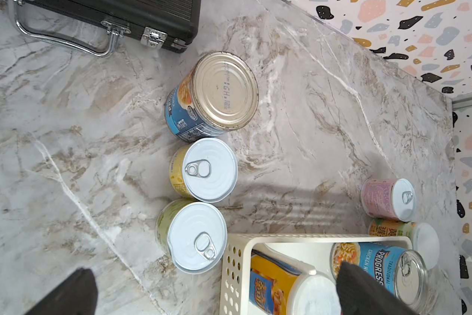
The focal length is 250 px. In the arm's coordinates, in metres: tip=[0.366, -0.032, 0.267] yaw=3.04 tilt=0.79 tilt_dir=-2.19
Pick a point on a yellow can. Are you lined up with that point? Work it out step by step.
Yellow can: pixel (208, 169)
Spot straight below the gripper: (127, 217)
Offset right in the image ≈ 0.083 m
Offset up in the image ≈ 0.054 m
Image right, in the arm's axes = (cos(yaw), sin(yaw)) = (cos(3.04), sin(3.04)) = (-0.995, 0.101)
Image up, in the arm's axes = (-sin(yaw), cos(yaw)) = (-0.101, -0.995)
Move = offset right × image right + offset up × image up = 0.083 × (-0.995, 0.101) + 0.054 × (-0.101, -0.995) = (-0.088, -0.045) m
Goal = tip + move = (0.366, -0.032) + (-0.088, -0.045) = (0.278, -0.077) m
Distance to move = √((-0.088)² + (-0.045)²) = 0.099 m
Lined up (within 0.02 m)? 0.099 ≥ 0.02, so no
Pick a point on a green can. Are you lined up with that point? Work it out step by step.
Green can: pixel (196, 234)
Spot straight below the gripper: (127, 217)
Offset right in the image ≈ 0.070 m
Offset up in the image ≈ -0.016 m
Image right, in the arm's axes = (cos(yaw), sin(yaw)) = (cos(3.04), sin(3.04)) = (-0.995, 0.101)
Image up, in the arm's axes = (-sin(yaw), cos(yaw)) = (-0.101, -0.995)
Move = offset right × image right + offset up × image up = 0.070 × (-0.995, 0.101) + (-0.016) × (-0.101, -0.995) = (-0.068, 0.023) m
Goal = tip + move = (0.366, -0.032) + (-0.068, 0.023) = (0.298, -0.009) m
Distance to move = √((-0.068)² + 0.023²) = 0.072 m
Lined up (within 0.02 m)? 0.072 ≥ 0.02, so no
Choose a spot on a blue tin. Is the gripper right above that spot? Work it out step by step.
Blue tin: pixel (220, 93)
Spot straight below the gripper: (127, 217)
Offset right in the image ≈ 0.074 m
Offset up in the image ≈ 0.127 m
Image right, in the arm's axes = (cos(yaw), sin(yaw)) = (cos(3.04), sin(3.04)) = (-0.995, 0.101)
Image up, in the arm's axes = (-sin(yaw), cos(yaw)) = (-0.101, -0.995)
Move = offset right × image right + offset up × image up = 0.074 × (-0.995, 0.101) + 0.127 × (-0.101, -0.995) = (-0.086, -0.119) m
Goal = tip + move = (0.366, -0.032) + (-0.086, -0.119) = (0.280, -0.151) m
Distance to move = √((-0.086)² + (-0.119)²) = 0.147 m
Lined up (within 0.02 m)? 0.147 ≥ 0.02, so no
